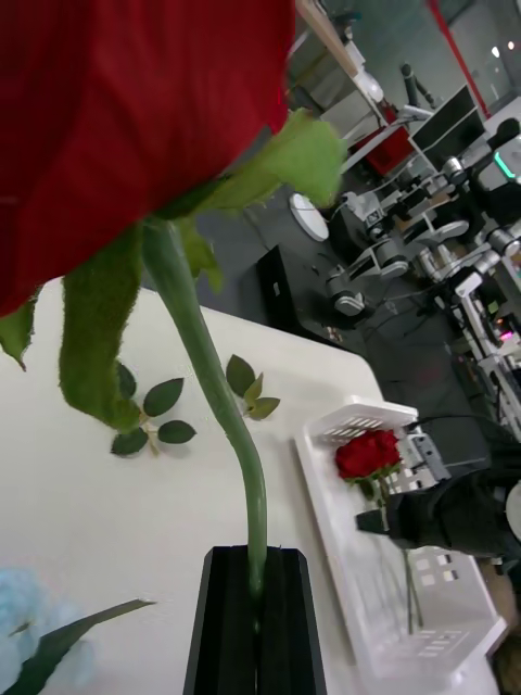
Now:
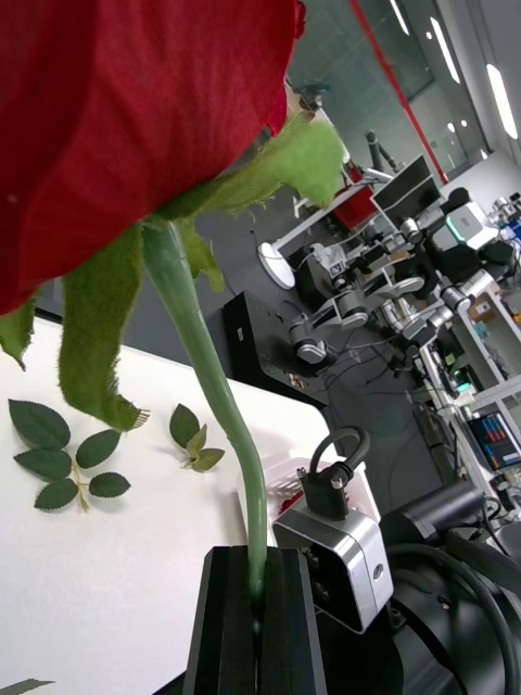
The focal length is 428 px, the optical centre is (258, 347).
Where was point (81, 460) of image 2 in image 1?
[149, 410]
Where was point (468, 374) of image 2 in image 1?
[510, 323]
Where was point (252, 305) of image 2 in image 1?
[287, 259]
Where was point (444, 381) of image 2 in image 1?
[487, 330]
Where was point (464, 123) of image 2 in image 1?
[510, 45]
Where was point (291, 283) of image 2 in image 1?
[325, 235]
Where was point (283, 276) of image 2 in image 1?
[316, 228]
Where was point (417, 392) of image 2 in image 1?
[456, 343]
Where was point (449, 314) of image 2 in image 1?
[496, 258]
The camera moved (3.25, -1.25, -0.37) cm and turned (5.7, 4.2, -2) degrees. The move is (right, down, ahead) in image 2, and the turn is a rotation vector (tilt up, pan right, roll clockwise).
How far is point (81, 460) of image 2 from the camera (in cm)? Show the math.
Match in image 1: (149, 410)
Lens distortion: small
With the camera's turn undone = (149, 410) rotated by (-5.7, -4.2, 2) degrees = (109, 452)
Parallax in x = 109 − 81 = 28 px
Pixels from centre = 109 − 258 = -149 px
Depth = (focal length × move right − pixels from centre × move ahead) ÷ parallax = (428 × 3.25 − (-149) × (-0.37)) ÷ 28 = (1391 − 55.13) ÷ 28 = 1335.87 ÷ 28 = 47.7 cm
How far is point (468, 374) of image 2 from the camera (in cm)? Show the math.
Match in image 1: (510, 323)
Lens distortion: small
With the camera's turn undone = (510, 323) rotated by (-5.7, -4.2, 2) degrees = (469, 374)
Parallax in x = 469 − 468 = 1 px, too small to triangulate
Depth ≈ 549.9 cm
